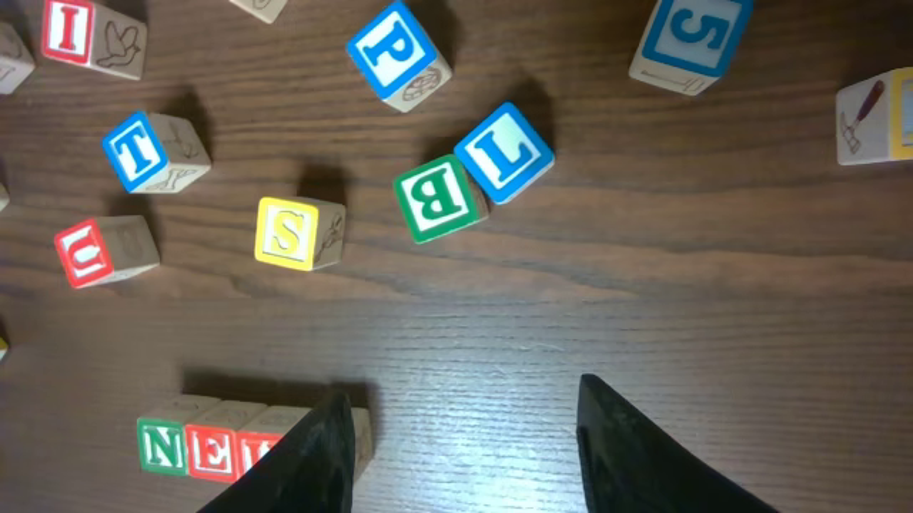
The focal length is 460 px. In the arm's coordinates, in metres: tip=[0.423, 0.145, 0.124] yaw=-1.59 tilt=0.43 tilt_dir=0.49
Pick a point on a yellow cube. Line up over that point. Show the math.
Yellow cube: pixel (300, 221)
Where the gripper would land: (512, 311)
Error right in the image ≈ -0.093 m
Error up in the image ≈ 0.042 m
Image right, in the arm's axes = (cos(yaw), sin(yaw)) = (cos(-1.59), sin(-1.59)) = (-0.019, -1.000)
Image up, in the arm's axes = (-sin(yaw), cos(yaw)) = (1.000, -0.019)
Move = error right · image right + error up · image up = -0.093 · (-0.019, -1.000) + 0.042 · (1.000, -0.019) = (0.044, 0.092) m
Goal = tip + move = (0.423, 0.145) + (0.044, 0.092) = (0.467, 0.237) m
Length of the move = √(0.044² + 0.092²) = 0.102 m
Lined up before moving (within 0.02 m)? 0.102 ≥ 0.02, so no
